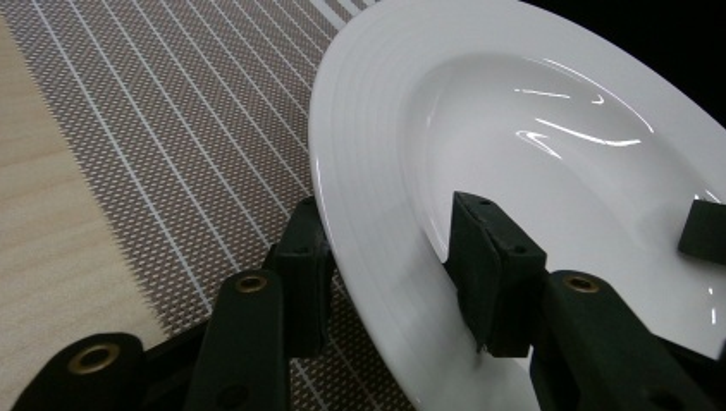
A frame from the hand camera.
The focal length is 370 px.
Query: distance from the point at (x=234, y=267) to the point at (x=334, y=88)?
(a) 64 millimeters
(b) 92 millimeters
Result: (a) 64 millimeters
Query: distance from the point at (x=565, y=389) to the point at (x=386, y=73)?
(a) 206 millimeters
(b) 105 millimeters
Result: (b) 105 millimeters
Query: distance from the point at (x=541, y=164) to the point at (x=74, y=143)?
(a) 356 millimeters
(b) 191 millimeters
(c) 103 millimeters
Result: (b) 191 millimeters
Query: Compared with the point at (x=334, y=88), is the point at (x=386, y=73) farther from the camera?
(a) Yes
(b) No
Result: (a) Yes
